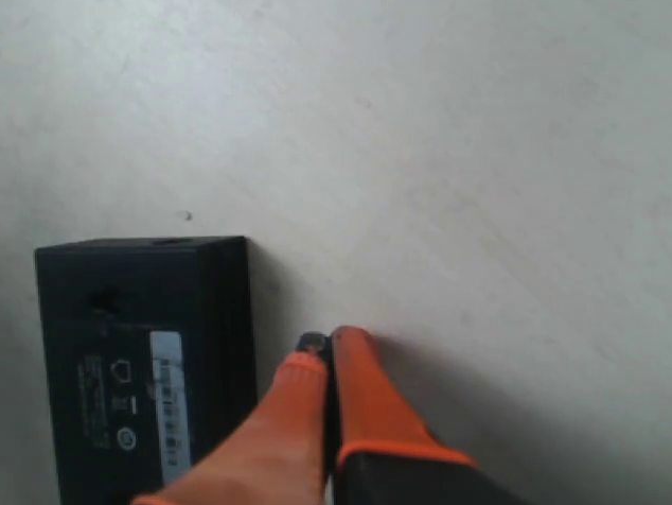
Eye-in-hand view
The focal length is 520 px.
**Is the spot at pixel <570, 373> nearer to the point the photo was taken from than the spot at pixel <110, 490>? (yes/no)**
yes

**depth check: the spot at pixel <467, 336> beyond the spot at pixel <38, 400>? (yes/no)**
no

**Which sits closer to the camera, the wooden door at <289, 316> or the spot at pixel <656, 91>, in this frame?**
The camera can't see the wooden door from here.

